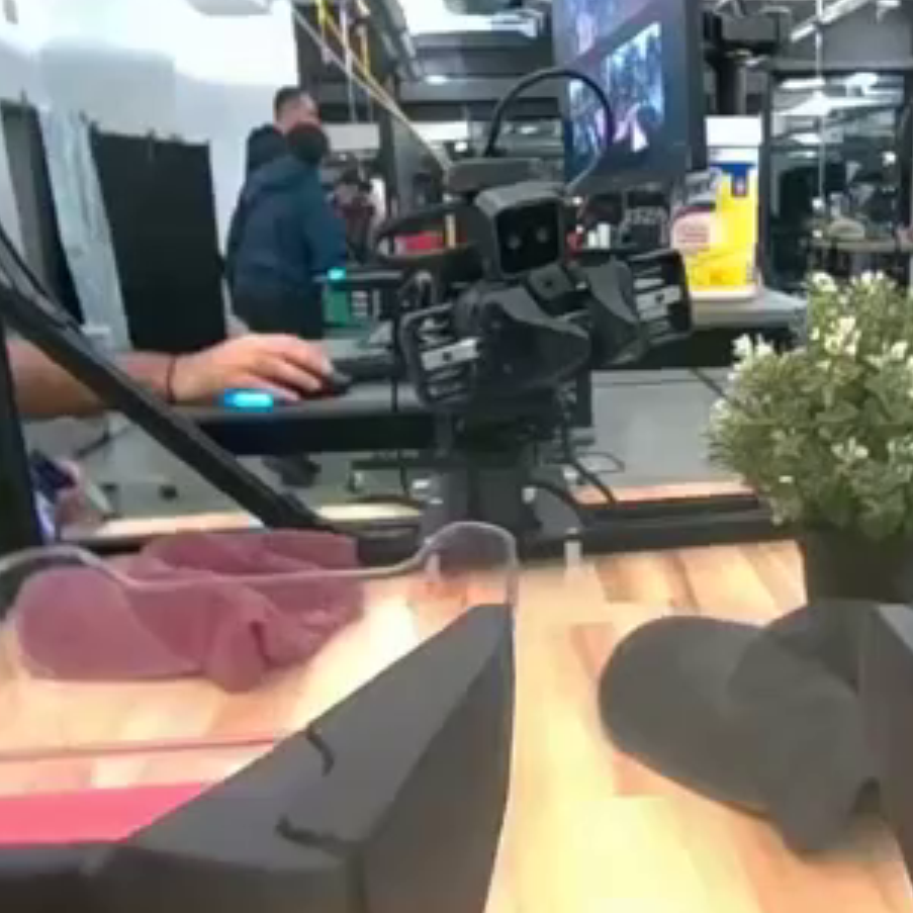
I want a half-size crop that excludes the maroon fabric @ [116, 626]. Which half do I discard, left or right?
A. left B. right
A.

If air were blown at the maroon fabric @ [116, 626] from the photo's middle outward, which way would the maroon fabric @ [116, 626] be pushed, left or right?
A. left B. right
A.

